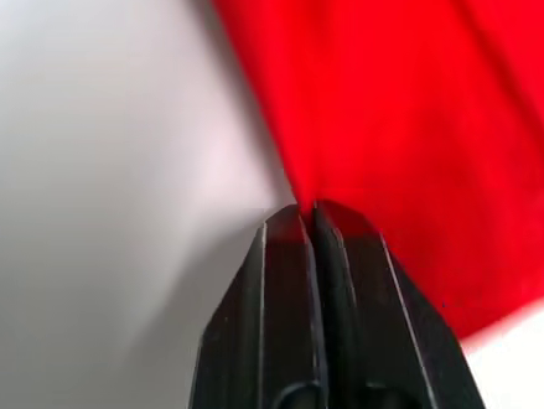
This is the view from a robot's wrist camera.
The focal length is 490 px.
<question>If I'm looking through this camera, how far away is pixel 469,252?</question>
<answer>96 millimetres.</answer>
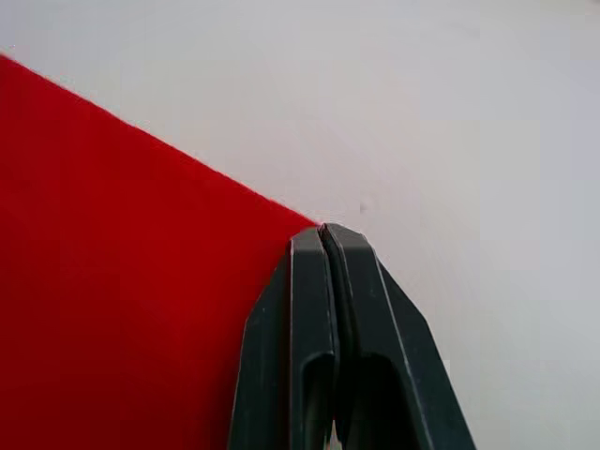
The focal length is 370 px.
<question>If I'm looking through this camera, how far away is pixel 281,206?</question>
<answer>112 millimetres.</answer>
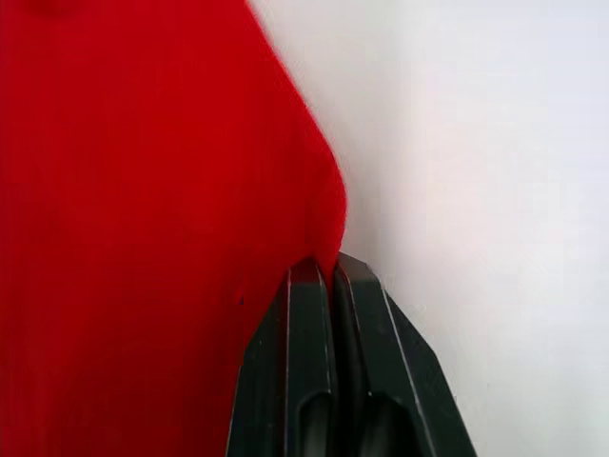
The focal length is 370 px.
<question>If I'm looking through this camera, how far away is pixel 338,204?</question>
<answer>91 millimetres.</answer>
